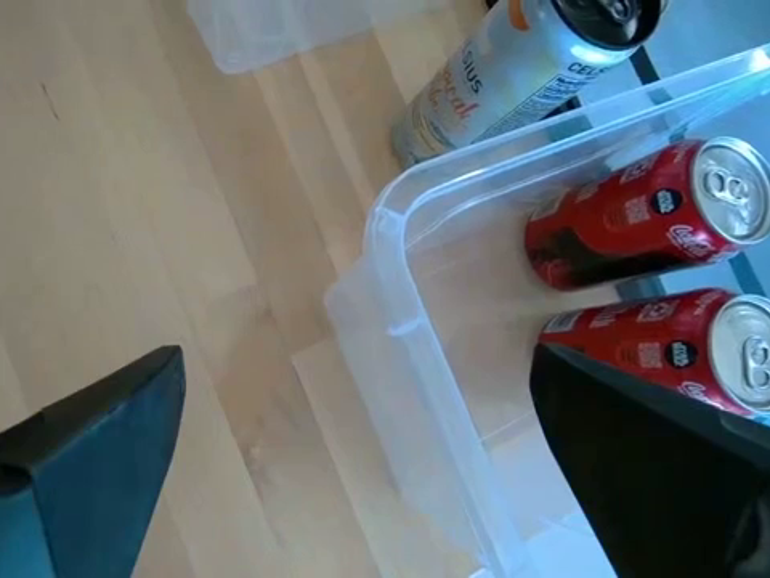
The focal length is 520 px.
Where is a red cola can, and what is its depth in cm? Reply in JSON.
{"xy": [684, 207], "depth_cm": 24.7}
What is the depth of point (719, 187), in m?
0.248
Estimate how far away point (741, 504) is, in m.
0.062
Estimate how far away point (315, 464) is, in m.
0.302
